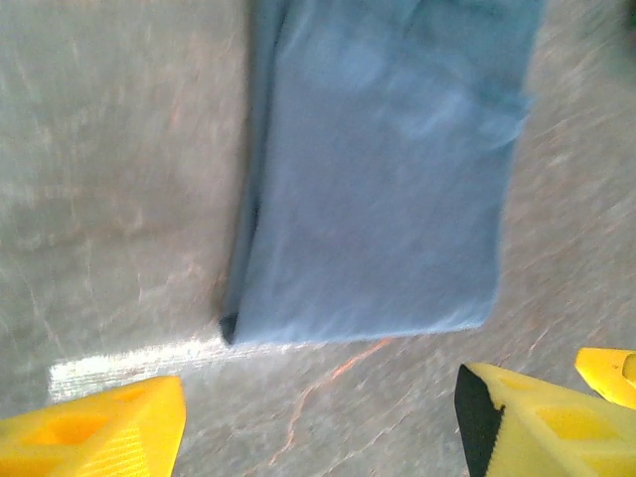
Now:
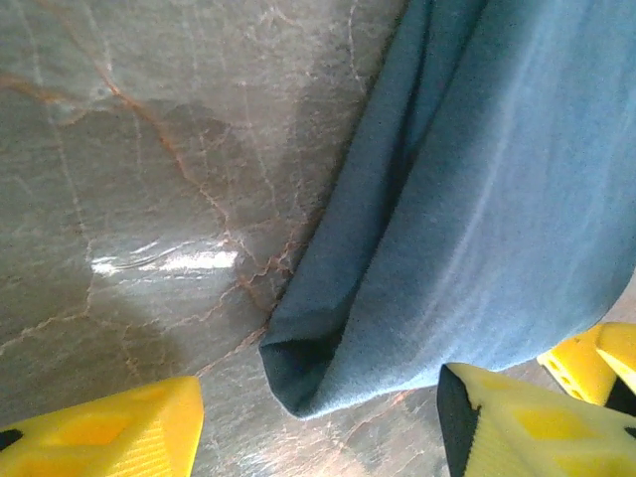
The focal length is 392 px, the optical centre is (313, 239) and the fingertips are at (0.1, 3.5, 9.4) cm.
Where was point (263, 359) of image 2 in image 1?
[220, 331]
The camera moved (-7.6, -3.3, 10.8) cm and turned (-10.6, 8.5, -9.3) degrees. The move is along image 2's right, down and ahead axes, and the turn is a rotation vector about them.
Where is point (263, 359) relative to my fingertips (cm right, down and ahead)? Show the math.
Same point in image 1: (220, 331)
Lens distortion: small
With the camera's turn undone = (220, 331) rotated by (10.6, -8.5, 9.3) degrees = (150, 238)
Shift in y = 238 − 359 = -121 px
Pixels from centre = 238 − 239 = -1 px
Depth = (focal length × move down − pixels from centre × move ahead) ÷ shift = (392 × (-3.3) − (-1) × 10.8) ÷ (-121) = (-1293.6 − (-10.8)) ÷ (-121) = -1282.8 ÷ (-121) = 10.6 cm
Right of the camera = (x − centre x) × depth ÷ focal length = (263 − 313) × 10.6 ÷ 392 = -1.4 cm
Down from the camera = (y − centre y) × depth ÷ focal length = (359 − 239) × 10.6 ÷ 392 = 3.2 cm
From the fingertips = (right, down, depth) − fingertips = (-1.4, 3.2, 10.6) − (0.1, 3.5, 9.4) = (-1.5, -0.3, 1.2) cm
Would the fingertips close on that exact spot? maybe
